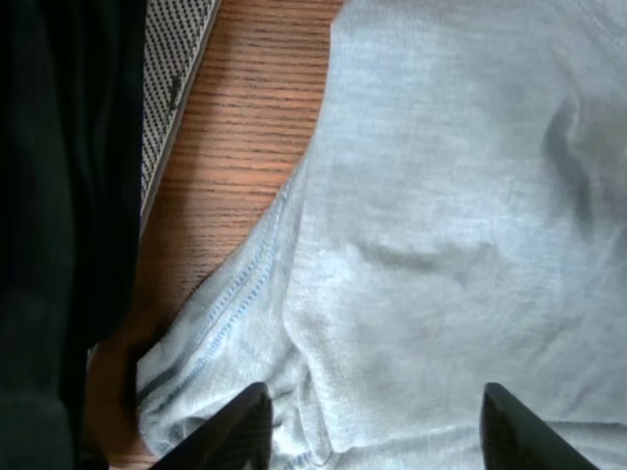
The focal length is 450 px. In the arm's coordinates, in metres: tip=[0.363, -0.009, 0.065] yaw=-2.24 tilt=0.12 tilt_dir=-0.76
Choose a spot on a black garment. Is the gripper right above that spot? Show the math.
Black garment: pixel (40, 214)
Spot straight below the gripper: (375, 280)
Error right in the image ≈ -0.084 m
Error up in the image ≈ 0.035 m
Image right, in the arm's axes = (cos(yaw), sin(yaw)) = (cos(-2.24), sin(-2.24)) = (-0.620, -0.784)
Image up, in the arm's axes = (-sin(yaw), cos(yaw)) = (0.784, -0.620)
Move = error right × image right + error up × image up = -0.084 × (-0.620, -0.784) + 0.035 × (0.784, -0.620) = (0.080, 0.044) m
New position = tip + move = (0.363, -0.009) + (0.080, 0.044) = (0.443, 0.035) m
Distance to move = √(0.080² + 0.044²) = 0.091 m
Lined up (within 0.02 m)? 0.091 ≥ 0.02, so no
